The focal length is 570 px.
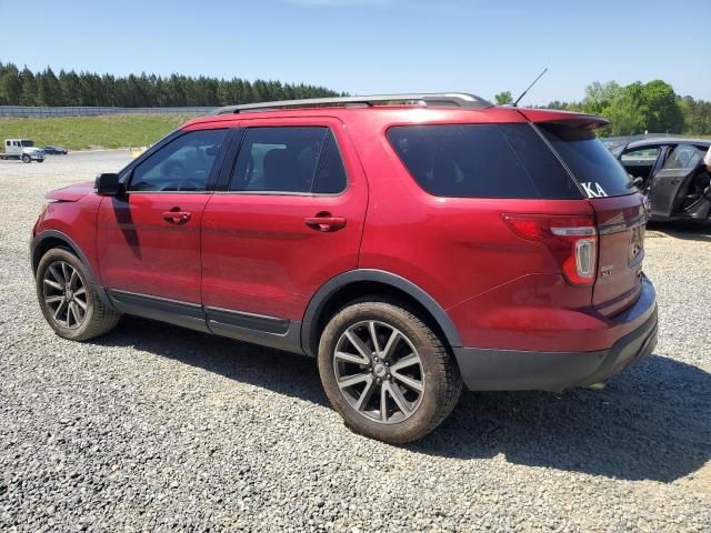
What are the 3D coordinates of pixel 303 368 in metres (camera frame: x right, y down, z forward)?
(-0.38, 0.76, 4.23)

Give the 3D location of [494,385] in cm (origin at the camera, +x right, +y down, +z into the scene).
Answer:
(70, 60, 285)

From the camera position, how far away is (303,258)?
3.25m

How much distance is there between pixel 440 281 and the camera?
2.82 m

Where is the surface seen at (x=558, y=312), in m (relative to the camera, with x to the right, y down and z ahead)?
(0.94, 0.21, 2.64)

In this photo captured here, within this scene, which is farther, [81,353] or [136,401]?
[81,353]

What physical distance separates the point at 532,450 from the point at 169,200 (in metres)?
2.79

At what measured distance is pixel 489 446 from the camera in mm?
3123

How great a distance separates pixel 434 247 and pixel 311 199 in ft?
2.72

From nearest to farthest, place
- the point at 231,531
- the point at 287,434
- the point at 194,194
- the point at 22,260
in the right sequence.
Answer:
the point at 231,531 → the point at 287,434 → the point at 194,194 → the point at 22,260

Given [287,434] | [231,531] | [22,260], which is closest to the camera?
[231,531]

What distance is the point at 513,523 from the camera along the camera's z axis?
8.15 feet

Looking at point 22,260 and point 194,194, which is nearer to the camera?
point 194,194

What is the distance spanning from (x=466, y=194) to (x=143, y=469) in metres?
2.12

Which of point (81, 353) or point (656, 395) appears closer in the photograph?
point (656, 395)

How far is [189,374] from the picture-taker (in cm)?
405

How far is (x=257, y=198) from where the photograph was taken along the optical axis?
349 centimetres

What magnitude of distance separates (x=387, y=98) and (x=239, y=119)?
1.13 metres

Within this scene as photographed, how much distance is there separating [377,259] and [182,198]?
1.61 meters

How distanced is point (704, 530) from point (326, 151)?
103 inches

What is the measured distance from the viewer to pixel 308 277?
3258 millimetres

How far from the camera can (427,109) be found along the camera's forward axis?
302cm

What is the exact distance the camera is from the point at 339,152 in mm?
3238
